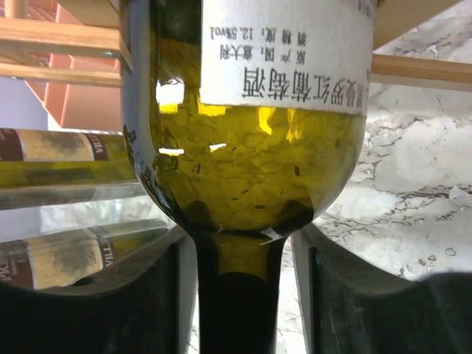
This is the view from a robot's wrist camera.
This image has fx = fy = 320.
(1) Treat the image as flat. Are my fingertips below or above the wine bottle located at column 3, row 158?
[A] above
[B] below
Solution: [B] below
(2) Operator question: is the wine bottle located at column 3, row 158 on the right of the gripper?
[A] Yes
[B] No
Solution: [B] No
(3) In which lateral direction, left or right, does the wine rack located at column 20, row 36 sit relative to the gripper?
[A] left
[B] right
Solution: [A] left
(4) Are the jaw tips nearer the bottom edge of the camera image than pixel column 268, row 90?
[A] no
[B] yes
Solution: [B] yes
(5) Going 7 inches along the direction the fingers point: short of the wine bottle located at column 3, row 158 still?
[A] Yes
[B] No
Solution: [B] No
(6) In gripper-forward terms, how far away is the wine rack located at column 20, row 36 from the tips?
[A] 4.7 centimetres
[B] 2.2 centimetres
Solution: [A] 4.7 centimetres
